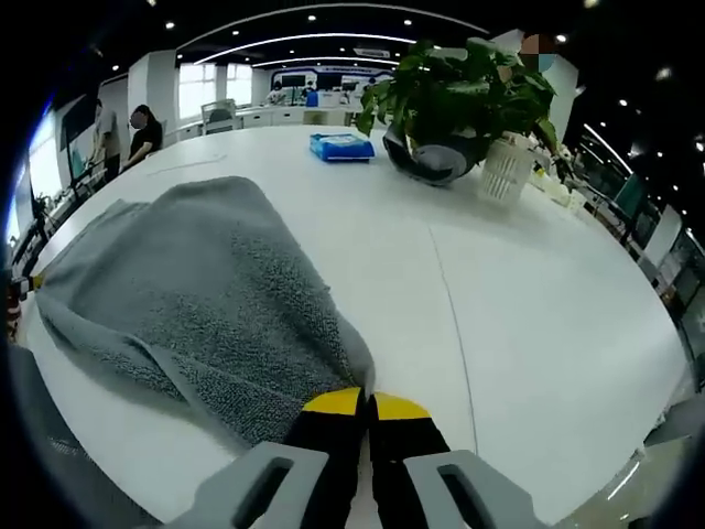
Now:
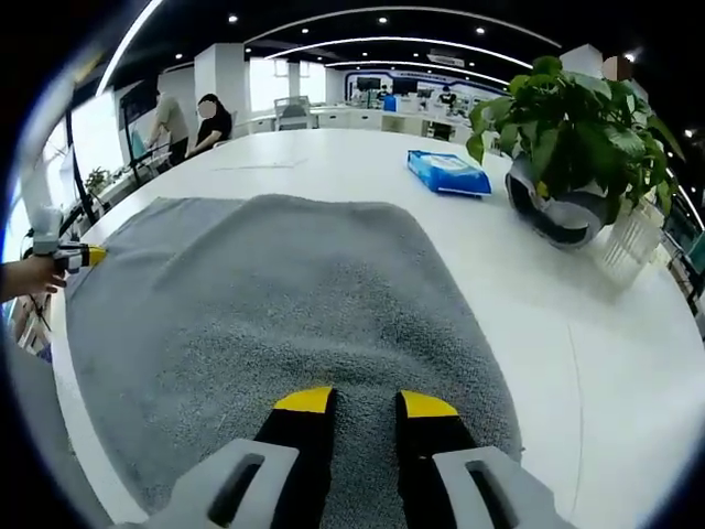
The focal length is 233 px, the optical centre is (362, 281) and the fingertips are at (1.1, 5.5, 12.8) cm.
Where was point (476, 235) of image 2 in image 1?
[360, 190]
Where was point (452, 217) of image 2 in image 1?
[340, 180]
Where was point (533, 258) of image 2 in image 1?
[412, 199]
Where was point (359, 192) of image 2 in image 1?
[264, 174]
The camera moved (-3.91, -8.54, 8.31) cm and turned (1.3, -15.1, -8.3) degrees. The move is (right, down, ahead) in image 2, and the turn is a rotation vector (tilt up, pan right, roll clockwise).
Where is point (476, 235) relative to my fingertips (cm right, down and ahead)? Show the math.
Same point in image 1: (360, 190)
Lens distortion: too large to triangulate
Depth by eye: about 24.8 cm
Right of the camera: about 13.5 cm
Down from the camera: about -5.5 cm
Offset = (right, down, depth) - fingertips = (13.5, -5.5, 24.8) - (1.1, 5.5, 12.8) = (12.4, -11.0, 12.0) cm
Would the fingertips close on that exact spot? no
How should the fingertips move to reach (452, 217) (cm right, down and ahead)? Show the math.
Same point in image 1: (340, 180)
Lens distortion: too large to triangulate
Depth by eye: about 27.6 cm
Right of the camera: about 11.6 cm
Down from the camera: about -8.2 cm
Offset = (right, down, depth) - fingertips = (11.6, -8.2, 27.6) - (1.1, 5.5, 12.8) = (10.5, -13.7, 14.8) cm
Would the fingertips close on that exact spot? no
